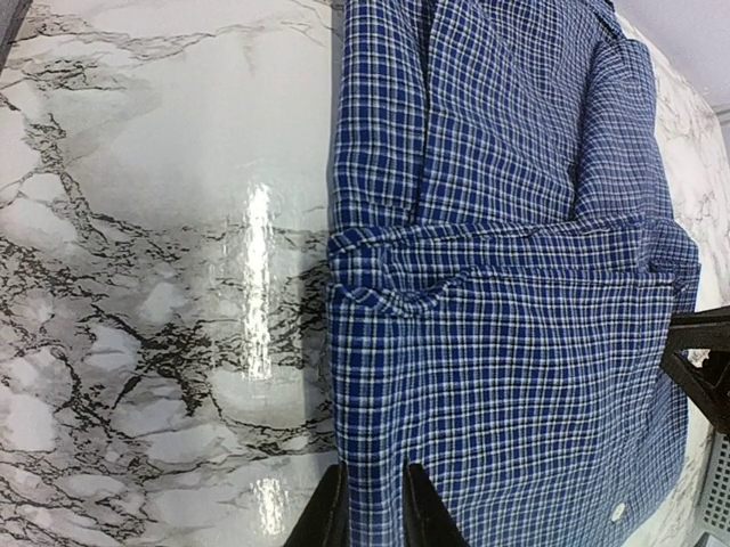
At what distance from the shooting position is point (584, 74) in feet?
0.716

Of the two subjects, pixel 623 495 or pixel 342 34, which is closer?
pixel 342 34

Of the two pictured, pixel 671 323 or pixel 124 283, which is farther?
pixel 671 323

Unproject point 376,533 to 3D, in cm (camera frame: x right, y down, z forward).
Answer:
(0.2, 8.6, 11.2)

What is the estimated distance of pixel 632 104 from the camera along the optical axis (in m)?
0.211

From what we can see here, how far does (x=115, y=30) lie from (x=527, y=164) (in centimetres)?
18.7

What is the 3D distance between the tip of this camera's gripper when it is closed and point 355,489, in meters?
0.023

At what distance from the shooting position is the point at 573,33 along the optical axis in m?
0.201

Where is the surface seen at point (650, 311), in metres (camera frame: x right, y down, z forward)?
(0.139, 0.015, 0.157)

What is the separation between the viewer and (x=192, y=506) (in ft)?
0.365

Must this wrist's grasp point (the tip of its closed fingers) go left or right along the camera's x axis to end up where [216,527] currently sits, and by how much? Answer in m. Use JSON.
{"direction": "left", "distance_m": 0.058}

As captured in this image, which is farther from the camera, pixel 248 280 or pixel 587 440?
pixel 587 440

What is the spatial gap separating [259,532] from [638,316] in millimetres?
193

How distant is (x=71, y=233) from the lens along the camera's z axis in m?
0.101

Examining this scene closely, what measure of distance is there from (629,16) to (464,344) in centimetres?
45.1

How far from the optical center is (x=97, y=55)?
10.3 cm

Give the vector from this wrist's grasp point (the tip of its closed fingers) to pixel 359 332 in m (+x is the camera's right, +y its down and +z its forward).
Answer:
(-0.005, -0.038, 0.017)

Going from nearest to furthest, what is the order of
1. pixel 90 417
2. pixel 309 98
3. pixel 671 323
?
pixel 90 417 → pixel 309 98 → pixel 671 323

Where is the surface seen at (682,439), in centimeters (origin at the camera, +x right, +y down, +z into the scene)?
(24.9, 12.7, 22.1)

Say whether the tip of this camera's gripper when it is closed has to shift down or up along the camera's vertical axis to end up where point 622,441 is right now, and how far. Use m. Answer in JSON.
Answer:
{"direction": "down", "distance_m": 0.032}

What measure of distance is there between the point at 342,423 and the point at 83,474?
0.096m

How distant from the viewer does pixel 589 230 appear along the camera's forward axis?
6.54 inches

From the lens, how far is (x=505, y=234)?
0.154 m

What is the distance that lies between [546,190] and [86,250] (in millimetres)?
195

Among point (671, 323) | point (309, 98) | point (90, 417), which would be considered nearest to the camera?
point (90, 417)

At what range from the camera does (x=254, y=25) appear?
13.0cm

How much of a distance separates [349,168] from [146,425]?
115 millimetres
